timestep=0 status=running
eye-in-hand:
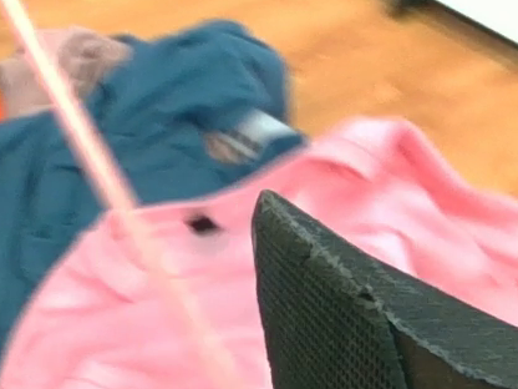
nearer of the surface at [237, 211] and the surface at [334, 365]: The surface at [334, 365].
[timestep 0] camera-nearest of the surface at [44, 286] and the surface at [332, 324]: The surface at [332, 324].
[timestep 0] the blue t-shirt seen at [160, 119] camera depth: 55.6 centimetres.
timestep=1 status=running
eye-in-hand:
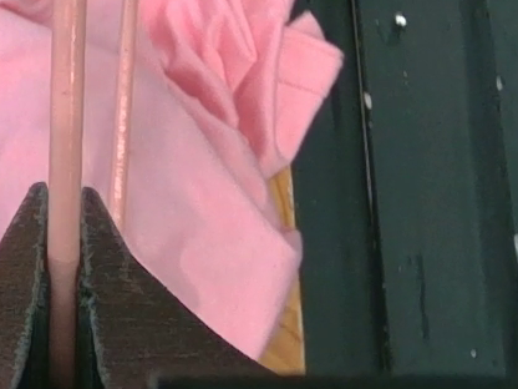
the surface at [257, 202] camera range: 37.3 centimetres.
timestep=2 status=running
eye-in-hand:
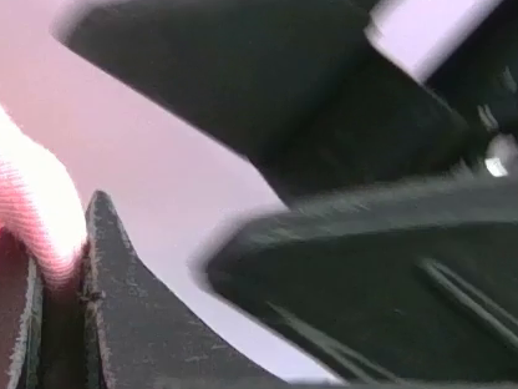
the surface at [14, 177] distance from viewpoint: 10.7 centimetres.
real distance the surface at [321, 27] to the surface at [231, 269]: 11.9 centimetres.
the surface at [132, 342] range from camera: 8.2 centimetres.
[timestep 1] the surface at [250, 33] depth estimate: 41.8 centimetres.
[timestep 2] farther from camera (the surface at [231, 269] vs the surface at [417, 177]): The surface at [417, 177].
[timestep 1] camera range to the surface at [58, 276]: 10.1 centimetres.
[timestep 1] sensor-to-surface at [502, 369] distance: 41.8 centimetres.
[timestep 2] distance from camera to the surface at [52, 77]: 75.3 centimetres.
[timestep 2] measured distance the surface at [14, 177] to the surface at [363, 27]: 15.4 centimetres.
